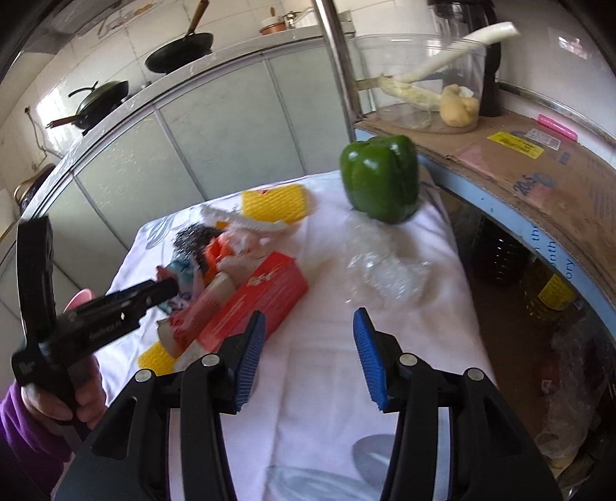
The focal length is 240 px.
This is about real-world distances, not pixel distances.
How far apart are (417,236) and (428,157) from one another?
0.423 feet

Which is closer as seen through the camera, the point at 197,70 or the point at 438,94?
the point at 438,94

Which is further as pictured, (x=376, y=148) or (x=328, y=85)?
(x=328, y=85)

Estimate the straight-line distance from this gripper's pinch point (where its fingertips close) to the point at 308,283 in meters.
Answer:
0.089

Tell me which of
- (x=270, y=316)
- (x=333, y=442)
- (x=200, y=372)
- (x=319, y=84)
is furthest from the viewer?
(x=319, y=84)

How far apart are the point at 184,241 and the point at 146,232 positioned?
0.701 ft

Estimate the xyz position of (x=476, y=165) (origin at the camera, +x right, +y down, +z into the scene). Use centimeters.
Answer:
(19.5, -10.6, 21.3)

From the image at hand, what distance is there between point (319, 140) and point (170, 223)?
69.2 centimetres

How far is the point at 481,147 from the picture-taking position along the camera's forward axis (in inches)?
9.24

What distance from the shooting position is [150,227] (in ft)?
1.260

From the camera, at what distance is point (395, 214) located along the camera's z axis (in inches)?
8.77

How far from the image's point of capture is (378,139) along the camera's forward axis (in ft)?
0.690

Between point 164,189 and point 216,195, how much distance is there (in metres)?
0.202

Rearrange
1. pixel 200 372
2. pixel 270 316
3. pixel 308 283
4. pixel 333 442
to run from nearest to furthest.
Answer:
pixel 200 372, pixel 333 442, pixel 270 316, pixel 308 283

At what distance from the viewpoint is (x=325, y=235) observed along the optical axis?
0.258m

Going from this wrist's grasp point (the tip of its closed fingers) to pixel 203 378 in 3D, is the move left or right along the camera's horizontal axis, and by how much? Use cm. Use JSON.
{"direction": "left", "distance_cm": 3.6}

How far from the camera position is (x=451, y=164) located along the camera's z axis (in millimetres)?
236

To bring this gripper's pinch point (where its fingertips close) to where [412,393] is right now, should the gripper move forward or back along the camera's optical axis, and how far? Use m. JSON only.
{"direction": "back", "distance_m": 0.070}

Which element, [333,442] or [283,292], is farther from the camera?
[283,292]

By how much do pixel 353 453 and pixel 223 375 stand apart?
0.376ft

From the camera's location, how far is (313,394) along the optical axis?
15.3 cm

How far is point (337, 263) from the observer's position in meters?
0.228

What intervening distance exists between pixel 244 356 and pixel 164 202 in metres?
0.862

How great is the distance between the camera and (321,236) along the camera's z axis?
0.258 m

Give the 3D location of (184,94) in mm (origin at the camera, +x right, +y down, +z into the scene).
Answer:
(-400, -513, 553)

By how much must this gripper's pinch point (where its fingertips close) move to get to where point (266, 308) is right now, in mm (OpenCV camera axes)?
(-35, 6, 55)

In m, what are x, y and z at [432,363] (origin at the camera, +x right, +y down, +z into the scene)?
(0.087, 0.076, 0.138)
